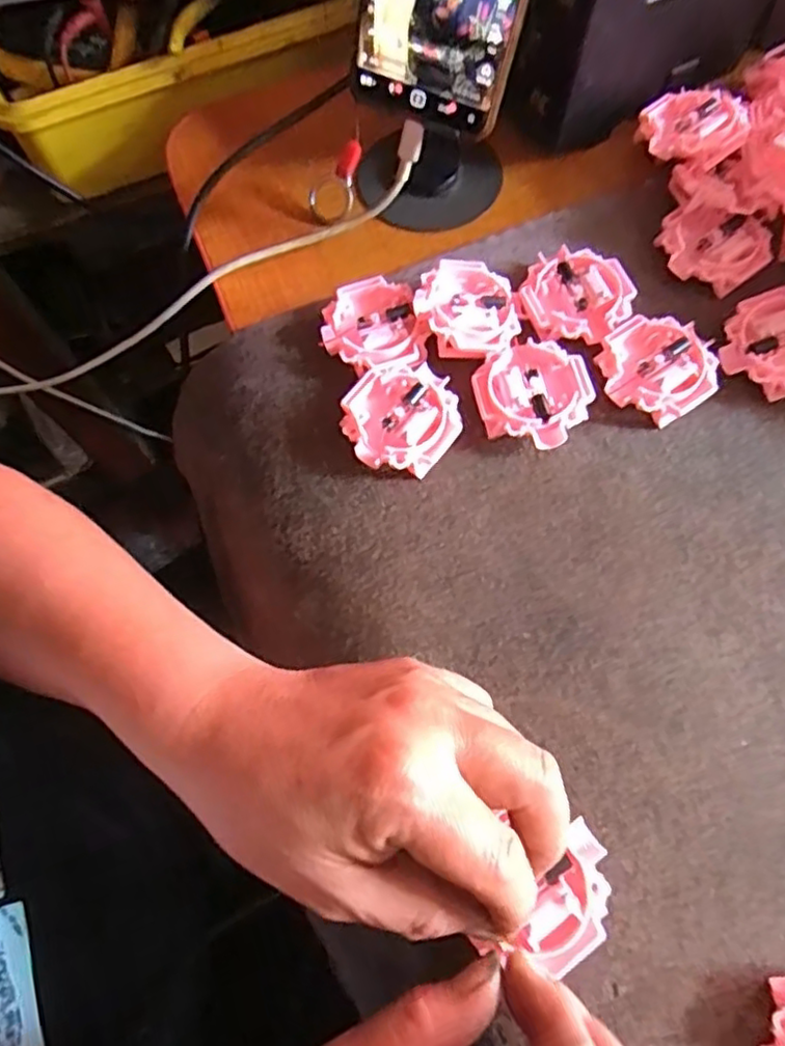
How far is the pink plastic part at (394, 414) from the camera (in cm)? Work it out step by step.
Opposite edges: (339, 423), (462, 422)
True size: about 5.7 cm
Size in pixels = sqrt((462 - 339)^2 + (423 - 422)^2) = 123 px
Focal length: about 660 px
Depth = focal length * true size / size in pixels = 660 * 5.7 / 123 = 30.6 cm
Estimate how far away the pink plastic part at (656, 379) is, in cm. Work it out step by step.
Opposite edges: (605, 395), (695, 330)
True size: about 5.3 cm
Size in pixels = sqrt((695 - 605)^2 + (395 - 330)^2) = 111 px
Depth = focal length * true size / size in pixels = 660 * 5.3 / 111 = 31.5 cm
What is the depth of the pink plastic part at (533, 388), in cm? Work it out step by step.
Opposite edges: (473, 393), (596, 394)
True size: about 5.8 cm
Size in pixels = sqrt((596 - 473)^2 + (394 - 393)^2) = 123 px
Depth = focal length * true size / size in pixels = 660 * 5.8 / 123 = 31.1 cm
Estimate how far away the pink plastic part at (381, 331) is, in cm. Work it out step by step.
Opposite edges: (320, 331), (429, 331)
True size: about 5.4 cm
Size in pixels = 429 - 320 = 109 px
Depth = focal length * true size / size in pixels = 660 * 5.4 / 109 = 32.7 cm
